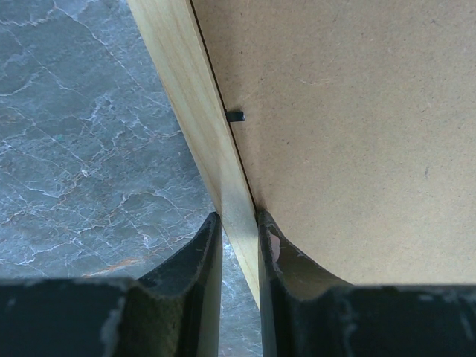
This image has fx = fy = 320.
**What is the Euclidean distance from the gripper fingertips to the brown backing board @ x=391, y=92? Measure in centimeters.**
My estimate: 8.2 cm.

**How far are the tips of the gripper jaws from the wood strip @ x=163, y=16? Measure in centimeters.**
8.9 cm from the fingertips.

